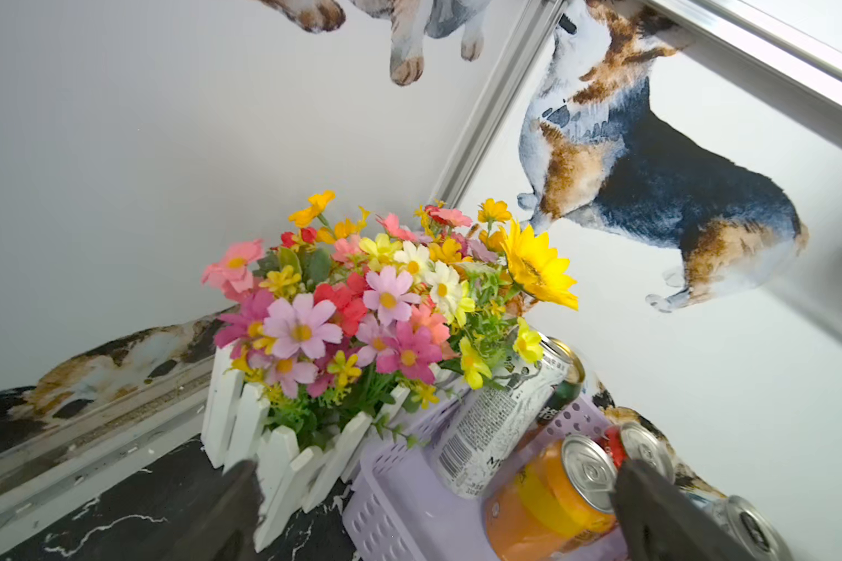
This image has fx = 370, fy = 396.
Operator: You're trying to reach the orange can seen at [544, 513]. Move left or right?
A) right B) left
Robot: A) right
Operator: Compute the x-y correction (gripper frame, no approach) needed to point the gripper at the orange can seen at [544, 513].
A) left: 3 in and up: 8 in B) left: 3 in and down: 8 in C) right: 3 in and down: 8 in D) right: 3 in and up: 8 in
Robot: C) right: 3 in and down: 8 in
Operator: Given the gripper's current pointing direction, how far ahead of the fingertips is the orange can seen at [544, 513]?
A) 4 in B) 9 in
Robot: A) 4 in
